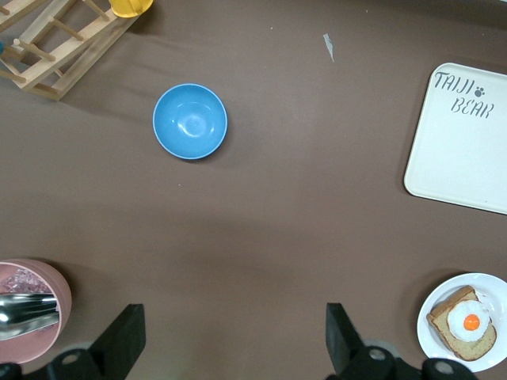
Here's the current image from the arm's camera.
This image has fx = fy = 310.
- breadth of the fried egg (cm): 9.0
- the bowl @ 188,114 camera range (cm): 58.3
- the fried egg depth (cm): 62.2
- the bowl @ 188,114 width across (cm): 13.4
